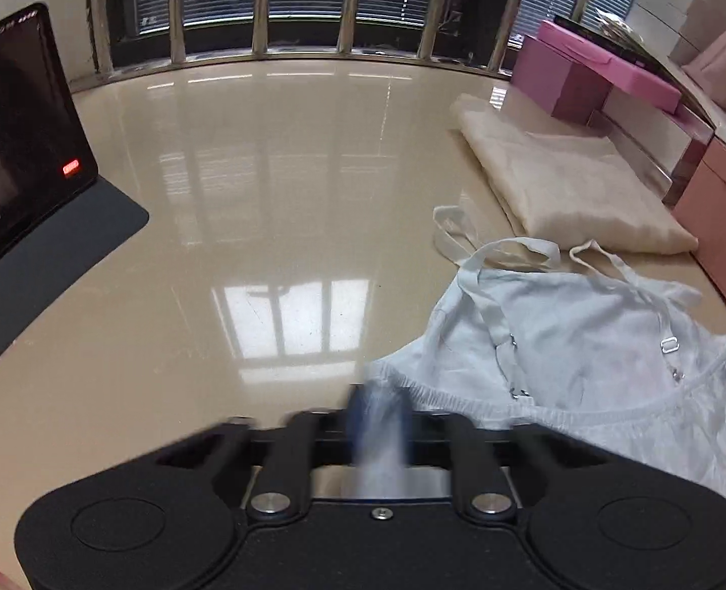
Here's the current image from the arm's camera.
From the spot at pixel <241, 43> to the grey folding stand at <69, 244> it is 17.4 inches.
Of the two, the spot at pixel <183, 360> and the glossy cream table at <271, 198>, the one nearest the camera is the spot at pixel <183, 360>.
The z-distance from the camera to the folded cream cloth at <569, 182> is 10.9 inches.
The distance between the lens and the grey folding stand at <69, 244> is 8.2 inches.
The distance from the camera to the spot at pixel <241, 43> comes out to 18.5 inches.
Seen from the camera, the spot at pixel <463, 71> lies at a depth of 20.7 inches.
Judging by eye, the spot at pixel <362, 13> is 19.3 inches from the camera.
